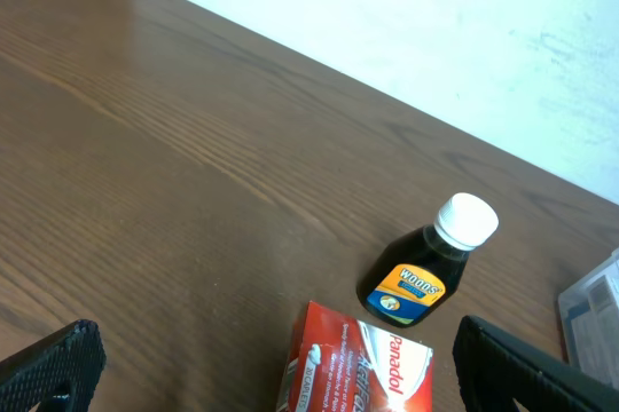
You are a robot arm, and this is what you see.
> Depth to the bottle seen at (x=408, y=284), please.
(A) 0.250 m
(B) 1.022 m
(C) 0.124 m
(D) 0.505 m
(A) 0.250 m
> Is the breadth of the bottle seen at (x=408, y=284) smaller than 0.1 m?
(A) Yes
(B) No
(A) Yes
> Tell me if the white cap seen at (x=467, y=221) is wider than 0.07 m.
(A) Yes
(B) No
(B) No
